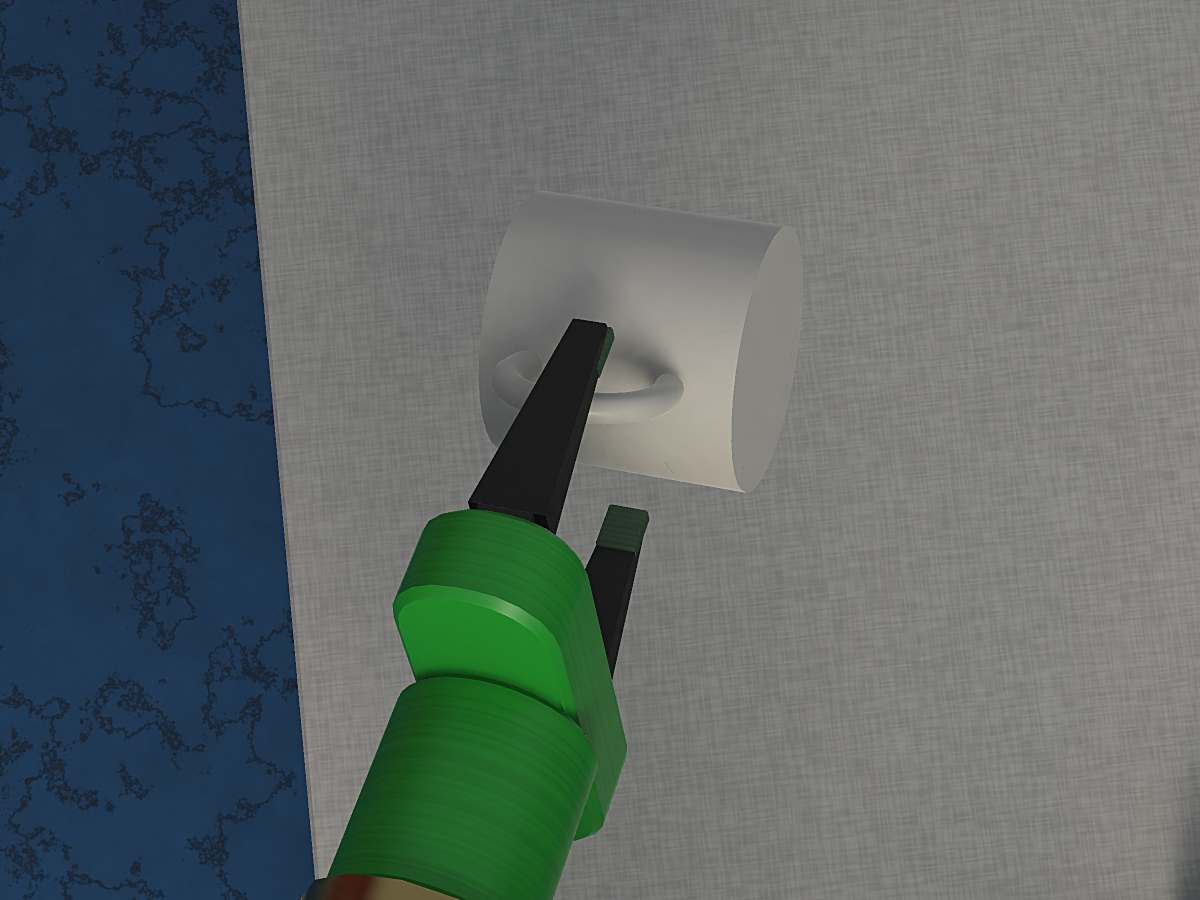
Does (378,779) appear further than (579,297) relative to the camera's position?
No

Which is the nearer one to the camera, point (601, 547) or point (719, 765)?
point (601, 547)

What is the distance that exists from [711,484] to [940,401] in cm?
36.6

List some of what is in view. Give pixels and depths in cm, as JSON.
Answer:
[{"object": "mug", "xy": [670, 327], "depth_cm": 83.0}]

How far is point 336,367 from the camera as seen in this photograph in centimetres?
120.6

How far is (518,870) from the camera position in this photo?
2.432 ft

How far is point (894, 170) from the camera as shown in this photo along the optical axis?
4.013 ft

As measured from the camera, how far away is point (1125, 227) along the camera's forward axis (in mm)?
1219

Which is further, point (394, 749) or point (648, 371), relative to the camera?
point (648, 371)

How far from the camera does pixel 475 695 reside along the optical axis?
29.99 inches

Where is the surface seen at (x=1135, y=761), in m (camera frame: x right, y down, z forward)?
(0.242, 0.141, 1.178)

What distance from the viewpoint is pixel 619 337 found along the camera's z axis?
83.4cm

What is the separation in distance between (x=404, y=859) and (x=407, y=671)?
452 millimetres

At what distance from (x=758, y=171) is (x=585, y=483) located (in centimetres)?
16.9

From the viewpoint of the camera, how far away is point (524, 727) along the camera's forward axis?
758 millimetres

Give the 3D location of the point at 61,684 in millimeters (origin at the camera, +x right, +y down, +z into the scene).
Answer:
(-404, 176, 1958)

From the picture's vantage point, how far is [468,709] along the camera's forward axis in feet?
2.490

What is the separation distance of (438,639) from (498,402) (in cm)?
12.1
